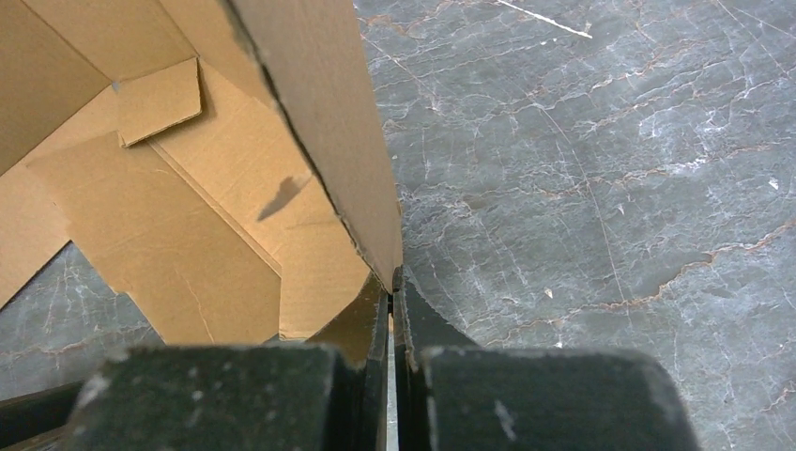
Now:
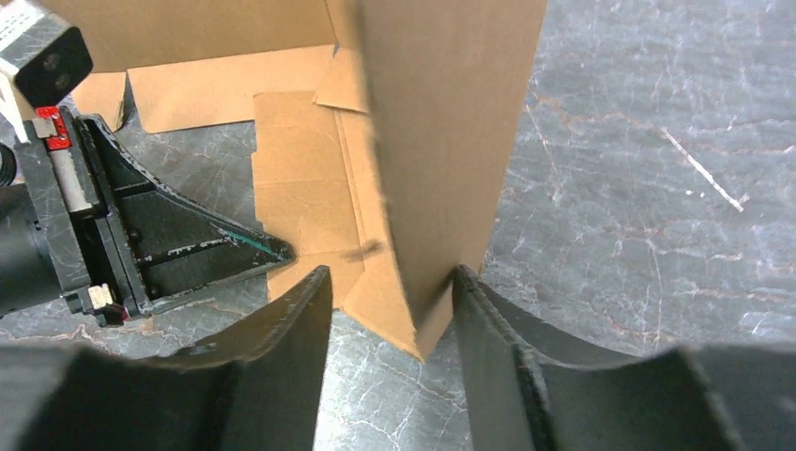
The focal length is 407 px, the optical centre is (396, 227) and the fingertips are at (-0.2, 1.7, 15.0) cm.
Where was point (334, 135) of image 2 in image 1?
[164, 167]
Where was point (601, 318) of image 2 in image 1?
[535, 195]
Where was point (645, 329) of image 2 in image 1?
[574, 182]
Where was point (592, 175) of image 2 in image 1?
[456, 69]
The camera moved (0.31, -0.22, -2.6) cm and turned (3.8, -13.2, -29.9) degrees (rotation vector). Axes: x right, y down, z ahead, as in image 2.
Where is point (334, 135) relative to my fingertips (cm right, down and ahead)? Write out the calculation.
Same point in image 1: (164, 167)
Lens distortion: too large to triangulate
Estimated depth ≈ 29.8 cm
Right of the camera = (x − centre x) × depth / focal length = (334 − 396) × 29.8 / 407 = -4.5 cm
Down from the camera = (y − centre y) × depth / focal length = (135 − 227) × 29.8 / 407 = -6.7 cm
From the fingertips = (right, down, depth) − fingertips = (-4.5, -6.7, 29.8) − (-0.2, 1.7, 15.0) = (-4.3, -8.4, 14.8) cm
Between the fingers? no
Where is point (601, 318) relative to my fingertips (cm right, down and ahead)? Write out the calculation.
Same point in image 1: (535, 195)
Lens distortion: small
With the camera's turn undone = (535, 195) rotated by (-3.8, 13.2, 29.9) degrees = (637, 327)
Parallax in x = 637 − 601 = 36 px
Pixels from centre = 637 − 396 = 241 px
Depth = (focal length × move right − pixels from centre × move ahead) / parallax = (407 × 0.31 − 241 × (-2.6)) / 36 = (126.17 − (-626.6)) / 36 = 752.77 / 36 = 20.9 cm
Right of the camera = (x − centre x) × depth / focal length = (601 − 396) × 20.9 / 407 = 10.5 cm
Down from the camera = (y − centre y) × depth / focal length = (318 − 227) × 20.9 / 407 = 4.7 cm
From the fingertips = (right, down, depth) − fingertips = (10.5, 4.7, 20.9) − (-0.2, 1.7, 15.0) = (10.7, 3.0, 5.9) cm
Between the fingers? no
